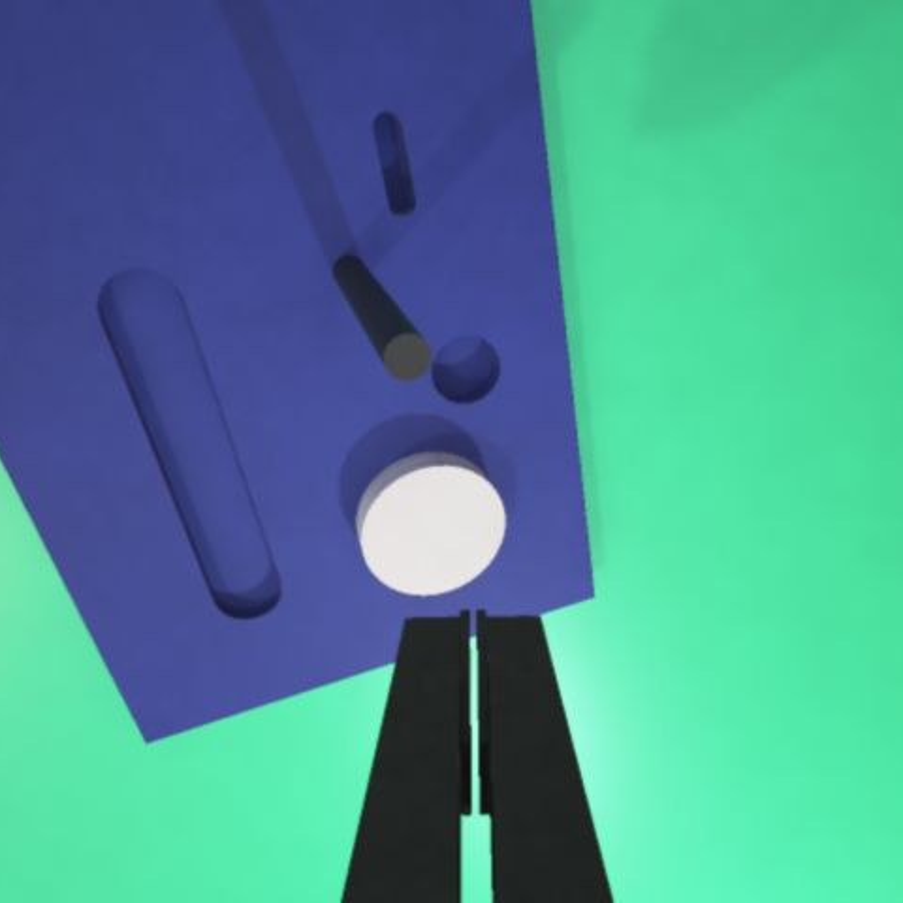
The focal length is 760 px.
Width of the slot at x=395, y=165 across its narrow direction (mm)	6 millimetres
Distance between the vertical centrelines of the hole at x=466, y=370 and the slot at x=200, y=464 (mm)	61 millimetres
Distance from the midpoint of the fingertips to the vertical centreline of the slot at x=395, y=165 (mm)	51 millimetres
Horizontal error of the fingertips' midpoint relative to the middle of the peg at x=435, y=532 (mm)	31 millimetres
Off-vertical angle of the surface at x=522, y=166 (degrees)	90°
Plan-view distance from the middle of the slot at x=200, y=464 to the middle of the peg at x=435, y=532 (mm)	53 millimetres
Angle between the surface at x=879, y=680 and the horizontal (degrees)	0°
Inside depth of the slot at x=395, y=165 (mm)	6 millimetres
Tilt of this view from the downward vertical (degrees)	29°
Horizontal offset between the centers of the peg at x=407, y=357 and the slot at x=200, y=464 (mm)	52 millimetres
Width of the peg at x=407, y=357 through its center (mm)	7 millimetres
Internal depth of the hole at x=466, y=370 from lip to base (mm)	6 millimetres
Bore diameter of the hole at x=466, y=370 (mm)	16 millimetres
